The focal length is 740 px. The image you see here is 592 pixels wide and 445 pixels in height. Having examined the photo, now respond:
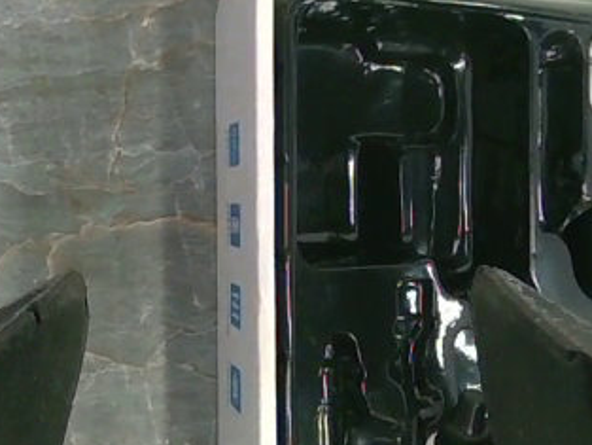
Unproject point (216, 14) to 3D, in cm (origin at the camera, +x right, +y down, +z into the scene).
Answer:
(-3.2, -8.3, 29.1)

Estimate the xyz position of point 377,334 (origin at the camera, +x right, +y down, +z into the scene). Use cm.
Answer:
(2.9, 4.0, 26.8)

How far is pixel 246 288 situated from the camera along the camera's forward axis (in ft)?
0.84

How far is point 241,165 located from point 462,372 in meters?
0.12

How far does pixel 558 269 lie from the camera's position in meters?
0.30

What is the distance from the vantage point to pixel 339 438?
0.870 ft

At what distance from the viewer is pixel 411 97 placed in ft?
1.03

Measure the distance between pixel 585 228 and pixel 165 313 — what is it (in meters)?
0.17

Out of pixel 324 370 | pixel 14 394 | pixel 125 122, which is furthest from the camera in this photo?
pixel 125 122

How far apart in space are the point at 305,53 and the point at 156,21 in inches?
2.38

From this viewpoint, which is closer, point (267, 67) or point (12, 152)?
point (267, 67)

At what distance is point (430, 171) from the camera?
315mm

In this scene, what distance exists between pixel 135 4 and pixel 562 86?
0.570 ft

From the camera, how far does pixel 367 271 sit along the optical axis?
26.5 centimetres

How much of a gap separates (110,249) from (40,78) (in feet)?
0.23

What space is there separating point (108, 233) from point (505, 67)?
6.74 inches

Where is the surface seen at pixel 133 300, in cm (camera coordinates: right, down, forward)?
(-6.3, 3.0, 28.8)

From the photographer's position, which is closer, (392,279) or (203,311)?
(392,279)

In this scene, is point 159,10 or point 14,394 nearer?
point 14,394

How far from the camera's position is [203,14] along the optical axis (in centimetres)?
29.4

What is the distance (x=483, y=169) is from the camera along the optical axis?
312mm

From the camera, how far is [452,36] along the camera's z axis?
30.2 centimetres

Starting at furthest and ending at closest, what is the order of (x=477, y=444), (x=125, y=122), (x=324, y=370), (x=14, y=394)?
1. (x=125, y=122)
2. (x=324, y=370)
3. (x=477, y=444)
4. (x=14, y=394)
